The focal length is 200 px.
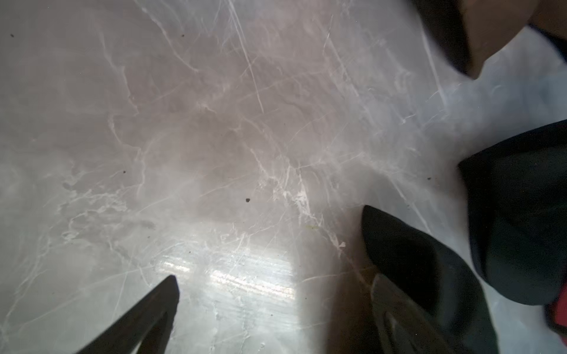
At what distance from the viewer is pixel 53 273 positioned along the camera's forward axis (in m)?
0.155

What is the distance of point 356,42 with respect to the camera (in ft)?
0.709

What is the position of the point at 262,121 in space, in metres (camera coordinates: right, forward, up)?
(-0.014, 0.193, 0.048)

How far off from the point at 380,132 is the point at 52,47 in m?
0.303

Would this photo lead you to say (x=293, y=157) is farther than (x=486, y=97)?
No

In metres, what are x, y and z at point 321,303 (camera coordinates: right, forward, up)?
(0.048, 0.213, -0.131)

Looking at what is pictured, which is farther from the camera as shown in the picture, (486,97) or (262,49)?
(486,97)

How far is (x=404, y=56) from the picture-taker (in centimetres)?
23.2

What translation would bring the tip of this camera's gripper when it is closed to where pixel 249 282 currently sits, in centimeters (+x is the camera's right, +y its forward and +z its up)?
(-2.7, 9.8, -4.9)

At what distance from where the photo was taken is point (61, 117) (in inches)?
6.06

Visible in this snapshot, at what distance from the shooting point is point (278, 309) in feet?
0.661

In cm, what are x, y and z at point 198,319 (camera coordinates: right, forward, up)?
(-7.2, 18.3, -12.5)

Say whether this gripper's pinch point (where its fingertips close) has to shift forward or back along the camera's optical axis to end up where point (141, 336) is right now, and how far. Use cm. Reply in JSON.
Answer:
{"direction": "back", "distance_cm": 2.5}

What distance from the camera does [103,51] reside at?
6.28 inches

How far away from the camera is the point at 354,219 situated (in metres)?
0.220

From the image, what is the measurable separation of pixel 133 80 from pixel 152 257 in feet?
0.462

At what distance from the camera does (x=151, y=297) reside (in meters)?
0.078

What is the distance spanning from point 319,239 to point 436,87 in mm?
228

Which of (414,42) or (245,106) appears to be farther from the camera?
(414,42)

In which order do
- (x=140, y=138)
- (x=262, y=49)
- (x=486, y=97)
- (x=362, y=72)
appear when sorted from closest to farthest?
(x=140, y=138) < (x=262, y=49) < (x=362, y=72) < (x=486, y=97)

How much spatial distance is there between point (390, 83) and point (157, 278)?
0.995 ft

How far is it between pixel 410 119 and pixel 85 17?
0.324 meters

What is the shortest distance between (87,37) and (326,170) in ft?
0.760

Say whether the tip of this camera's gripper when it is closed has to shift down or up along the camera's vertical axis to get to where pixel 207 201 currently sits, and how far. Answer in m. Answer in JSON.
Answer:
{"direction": "up", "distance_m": 0.026}

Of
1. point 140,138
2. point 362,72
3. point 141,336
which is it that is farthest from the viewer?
point 362,72

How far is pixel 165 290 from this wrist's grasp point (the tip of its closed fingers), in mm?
49

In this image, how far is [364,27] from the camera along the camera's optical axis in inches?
8.59
